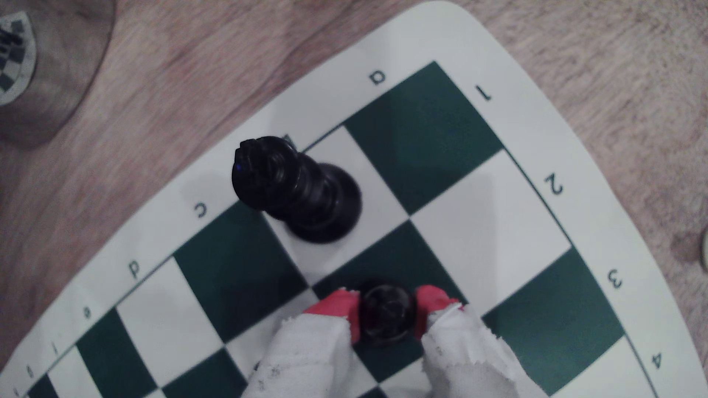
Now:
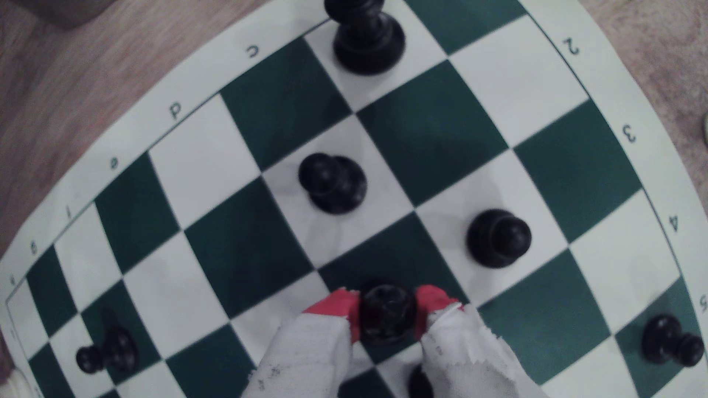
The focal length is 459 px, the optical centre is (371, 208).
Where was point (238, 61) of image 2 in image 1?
[187, 220]
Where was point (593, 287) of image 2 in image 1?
out of view
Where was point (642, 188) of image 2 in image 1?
[624, 335]
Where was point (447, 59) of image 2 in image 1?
[408, 219]
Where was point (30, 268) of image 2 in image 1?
[30, 388]
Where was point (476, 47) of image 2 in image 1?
[442, 201]
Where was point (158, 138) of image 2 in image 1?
[123, 296]
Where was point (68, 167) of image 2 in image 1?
[47, 304]
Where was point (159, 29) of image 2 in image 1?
[108, 169]
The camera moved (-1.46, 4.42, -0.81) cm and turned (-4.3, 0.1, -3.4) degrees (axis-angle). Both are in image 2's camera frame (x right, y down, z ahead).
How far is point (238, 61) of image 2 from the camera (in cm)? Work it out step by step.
Match in image 1: (187, 220)
Lens distortion: too large to triangulate
Depth ≈ 15.5 cm
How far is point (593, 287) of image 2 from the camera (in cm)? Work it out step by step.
Match in image 1: out of view, so can't triangulate
Depth ≈ 13.3 cm
